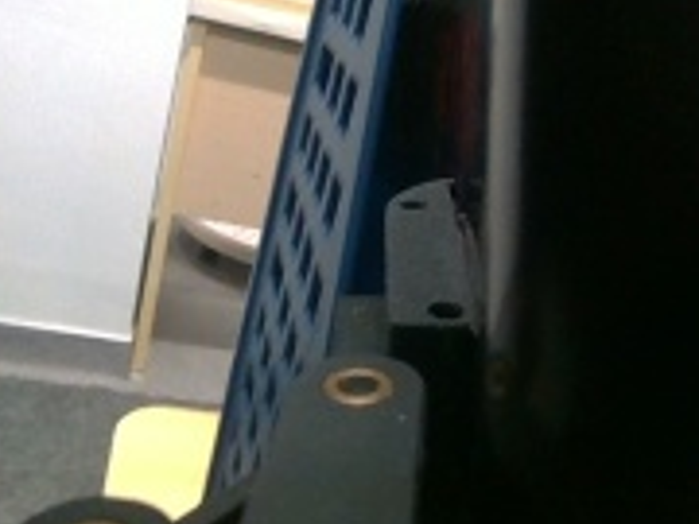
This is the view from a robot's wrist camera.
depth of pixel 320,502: 0.06 m
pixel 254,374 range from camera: 0.24 m
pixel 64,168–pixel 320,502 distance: 1.47 m
